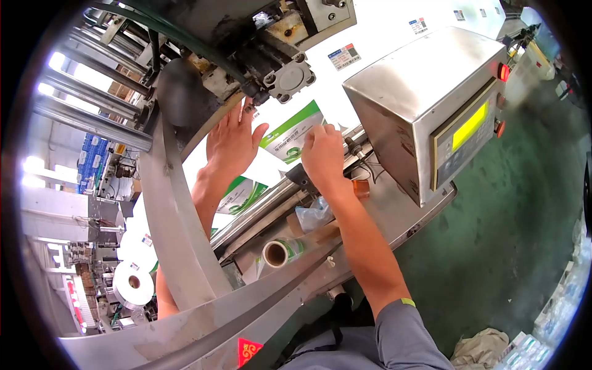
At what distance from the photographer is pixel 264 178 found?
1.774ft

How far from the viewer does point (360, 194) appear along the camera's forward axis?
2.200 ft

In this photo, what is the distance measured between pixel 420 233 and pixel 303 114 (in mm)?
1169

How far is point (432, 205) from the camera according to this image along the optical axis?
0.63 m

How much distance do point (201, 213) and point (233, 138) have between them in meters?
0.15

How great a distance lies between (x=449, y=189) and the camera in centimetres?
62.1

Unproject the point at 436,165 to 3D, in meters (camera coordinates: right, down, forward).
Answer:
(0.149, -0.035, 0.188)

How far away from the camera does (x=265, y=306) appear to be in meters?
0.12

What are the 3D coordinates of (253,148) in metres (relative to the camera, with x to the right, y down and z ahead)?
(-0.108, -0.086, 0.336)

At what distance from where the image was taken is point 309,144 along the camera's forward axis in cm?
37.2

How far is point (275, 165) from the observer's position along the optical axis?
640mm

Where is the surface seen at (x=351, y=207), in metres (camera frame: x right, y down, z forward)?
(0.073, 0.023, 0.337)

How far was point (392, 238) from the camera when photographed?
2.357 ft

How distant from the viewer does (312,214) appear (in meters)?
0.66
